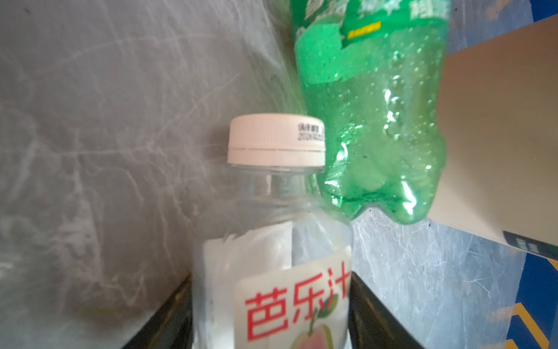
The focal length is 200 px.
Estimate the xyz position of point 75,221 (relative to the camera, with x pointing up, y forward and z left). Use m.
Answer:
(-0.016, 0.073, 0.076)

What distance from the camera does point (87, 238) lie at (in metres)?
0.08

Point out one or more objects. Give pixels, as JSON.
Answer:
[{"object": "white-capped bottle", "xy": [273, 242]}]

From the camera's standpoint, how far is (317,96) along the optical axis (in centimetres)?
9.4

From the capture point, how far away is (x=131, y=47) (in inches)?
2.99

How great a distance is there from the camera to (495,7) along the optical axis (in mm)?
254

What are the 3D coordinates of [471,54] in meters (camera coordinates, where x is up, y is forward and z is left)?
(0.088, 0.161, -0.151)

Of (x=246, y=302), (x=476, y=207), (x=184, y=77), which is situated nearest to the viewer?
(x=246, y=302)

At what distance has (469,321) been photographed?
12.67 inches

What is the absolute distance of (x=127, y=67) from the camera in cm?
7.6

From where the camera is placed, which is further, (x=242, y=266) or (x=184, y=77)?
(x=184, y=77)

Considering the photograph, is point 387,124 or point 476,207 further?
point 476,207

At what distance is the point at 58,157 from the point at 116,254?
1.57 inches

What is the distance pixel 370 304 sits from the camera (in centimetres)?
7.4

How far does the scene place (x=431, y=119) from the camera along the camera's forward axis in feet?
0.28

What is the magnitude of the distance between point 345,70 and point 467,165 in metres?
0.13

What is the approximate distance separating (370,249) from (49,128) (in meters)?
0.20

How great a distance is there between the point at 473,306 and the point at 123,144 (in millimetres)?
479
